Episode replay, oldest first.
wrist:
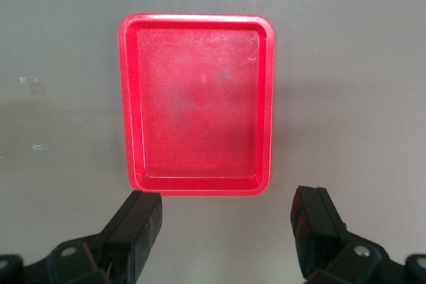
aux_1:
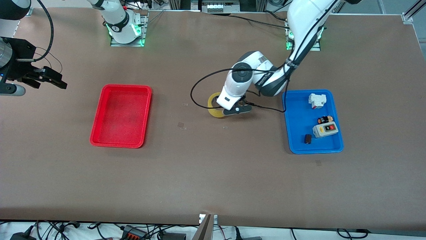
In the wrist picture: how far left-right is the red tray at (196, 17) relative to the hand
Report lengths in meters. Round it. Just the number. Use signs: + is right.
-0.07
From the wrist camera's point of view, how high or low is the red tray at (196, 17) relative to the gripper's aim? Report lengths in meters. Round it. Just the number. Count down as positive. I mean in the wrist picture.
-0.16
